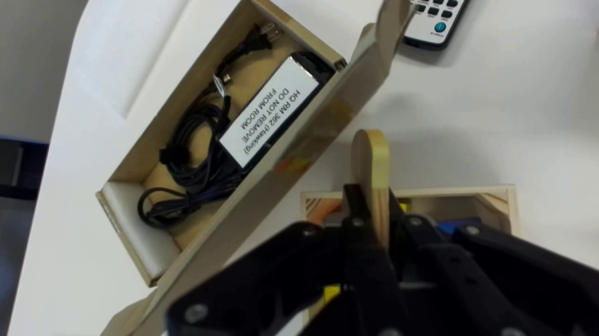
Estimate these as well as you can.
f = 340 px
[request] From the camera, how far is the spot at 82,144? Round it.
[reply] Maybe 44 centimetres.
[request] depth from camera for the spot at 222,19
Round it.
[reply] Roughly 37 centimetres.
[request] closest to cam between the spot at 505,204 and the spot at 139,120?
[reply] The spot at 505,204 sits closer.
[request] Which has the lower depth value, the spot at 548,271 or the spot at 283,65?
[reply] Closer: the spot at 548,271
